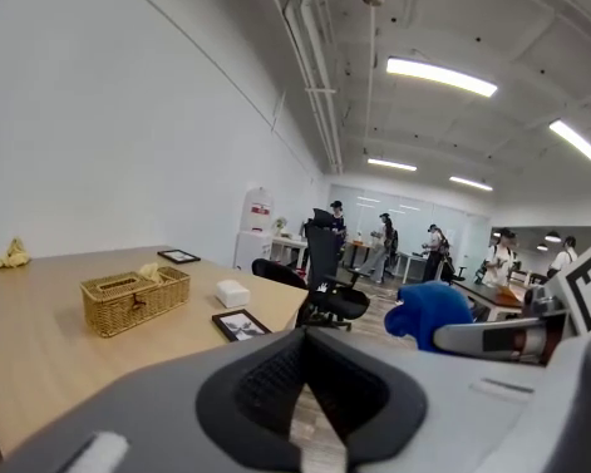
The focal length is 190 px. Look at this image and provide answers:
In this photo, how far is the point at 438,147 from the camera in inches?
154.32

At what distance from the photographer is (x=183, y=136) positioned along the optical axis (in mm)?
1106

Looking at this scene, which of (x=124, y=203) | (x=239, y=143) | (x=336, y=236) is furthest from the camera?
(x=336, y=236)

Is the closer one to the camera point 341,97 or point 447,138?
point 341,97

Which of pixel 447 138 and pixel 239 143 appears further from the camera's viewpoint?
pixel 447 138

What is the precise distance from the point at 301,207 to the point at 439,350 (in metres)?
4.072

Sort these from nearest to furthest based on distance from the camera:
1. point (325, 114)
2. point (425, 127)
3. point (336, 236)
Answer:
point (336, 236) < point (325, 114) < point (425, 127)

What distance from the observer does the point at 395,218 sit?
467.3 centimetres

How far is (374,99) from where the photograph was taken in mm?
3260

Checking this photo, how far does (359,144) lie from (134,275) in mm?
5727

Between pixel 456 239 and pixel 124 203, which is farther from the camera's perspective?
pixel 456 239

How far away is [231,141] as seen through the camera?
1.589 metres

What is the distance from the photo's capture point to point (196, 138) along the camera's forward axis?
3.982 ft

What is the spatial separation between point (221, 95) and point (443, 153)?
523.9cm

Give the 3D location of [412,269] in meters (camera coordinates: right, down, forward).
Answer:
(2.933, 0.813, 4.263)

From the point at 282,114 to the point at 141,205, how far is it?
2.261 m

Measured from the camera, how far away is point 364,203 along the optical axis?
4.925 metres

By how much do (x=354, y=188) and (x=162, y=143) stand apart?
4.773 m

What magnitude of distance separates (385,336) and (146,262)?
2328mm

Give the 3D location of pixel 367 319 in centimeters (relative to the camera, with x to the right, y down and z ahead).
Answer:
(95.3, 110.3, 229.8)

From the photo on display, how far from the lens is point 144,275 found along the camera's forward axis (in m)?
0.466

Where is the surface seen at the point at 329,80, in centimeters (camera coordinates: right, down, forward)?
(41.5, -193.2, 194.0)

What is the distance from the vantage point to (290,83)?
2377 mm
